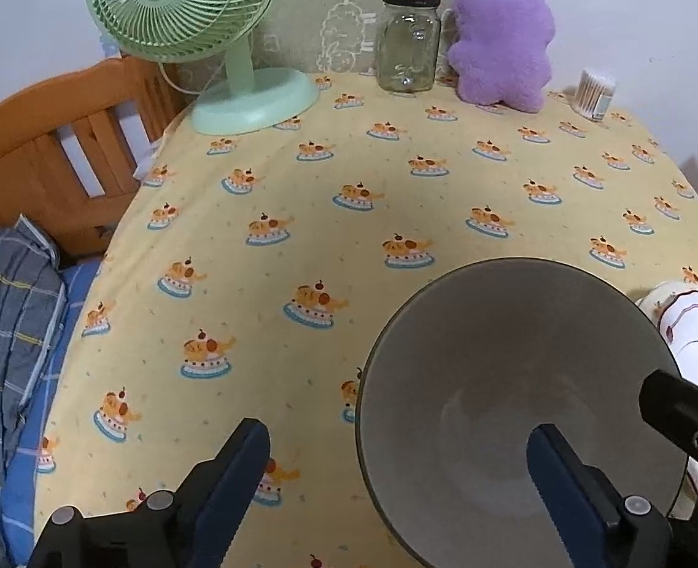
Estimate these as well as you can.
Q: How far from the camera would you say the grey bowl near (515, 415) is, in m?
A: 0.14 m
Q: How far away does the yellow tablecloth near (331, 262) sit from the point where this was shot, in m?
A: 0.28 m
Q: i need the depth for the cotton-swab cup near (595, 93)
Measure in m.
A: 0.40 m
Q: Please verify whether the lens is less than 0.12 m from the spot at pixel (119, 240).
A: no
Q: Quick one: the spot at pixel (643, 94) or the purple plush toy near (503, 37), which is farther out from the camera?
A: the spot at pixel (643, 94)
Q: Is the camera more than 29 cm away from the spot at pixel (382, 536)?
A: no
